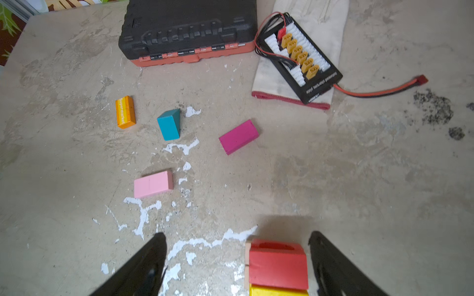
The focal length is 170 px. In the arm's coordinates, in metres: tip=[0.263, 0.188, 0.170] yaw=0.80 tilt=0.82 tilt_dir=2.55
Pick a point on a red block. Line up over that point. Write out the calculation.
Red block: pixel (278, 266)
Spot straight below the gripper: (254, 221)
Error right in the picture ≈ 0.028 m
Error up in the picture ≈ -0.036 m
Picture right, in the arm's axes = (cos(yaw), sin(yaw)) = (cos(0.80), sin(0.80)) = (0.697, 0.717)
Picture up, in the arm's axes = (-sin(yaw), cos(yaw)) = (-0.717, 0.697)
Move = error right × picture right + error up × picture up = 0.028 × (0.697, 0.717) + (-0.036) × (-0.717, 0.697) = (0.045, -0.005) m
Goal = tip + move = (0.263, 0.188) + (0.045, -0.005) = (0.308, 0.183) m
Length of the move = √(0.045² + (-0.005)²) = 0.045 m
Already lined up (within 0.02 m)? 0.045 ≥ 0.02, so no
